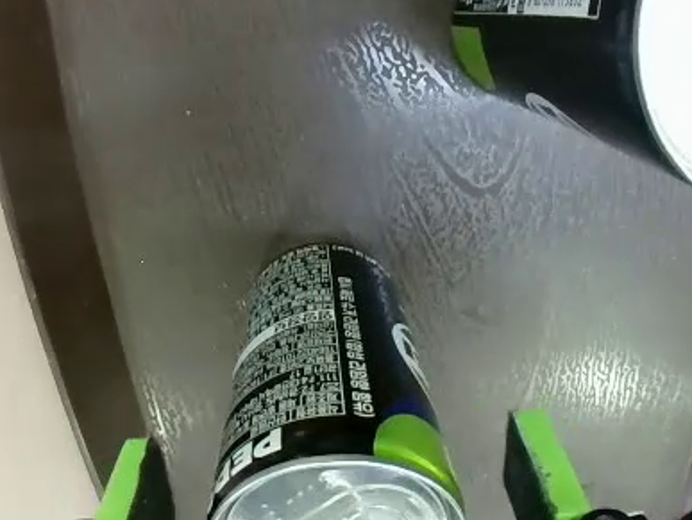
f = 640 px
### Of the surface at (578, 511) and the surface at (156, 363), which is a longer way from the camera?
the surface at (156, 363)

### Of the surface at (16, 113) and the surface at (265, 363), which is a longer way from the camera?
the surface at (16, 113)

### Of the surface at (274, 226) and the surface at (499, 406), which is a longer way from the camera?
the surface at (499, 406)

### Need depth of the surface at (660, 320) from the camera. Give it in centimetres.
24.7 centimeters

### I'm wondering how far the surface at (265, 363) is from the surface at (578, 511). Give it in centimetres.
7.8 centimeters

### Between the surface at (156, 363) and the surface at (660, 320), what's the distance? Give it in centimetres.
20.3 centimeters

